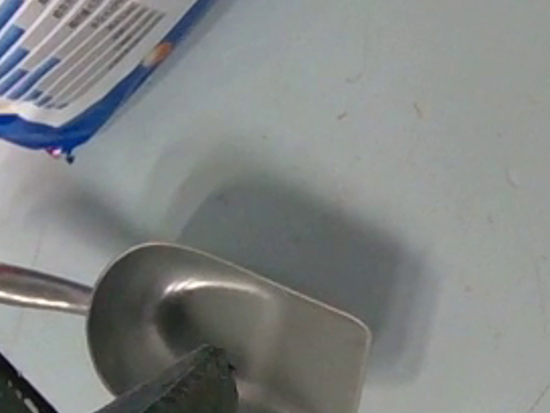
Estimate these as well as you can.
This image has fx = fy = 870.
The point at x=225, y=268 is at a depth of 41.6cm.
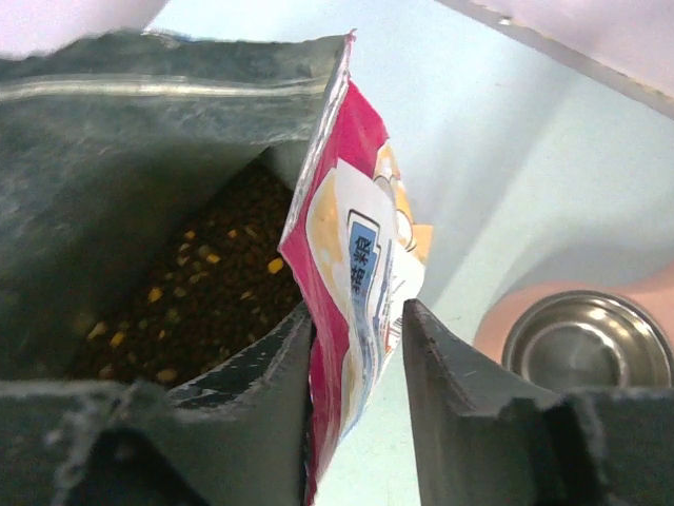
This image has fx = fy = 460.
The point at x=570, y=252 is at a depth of 41.5cm.
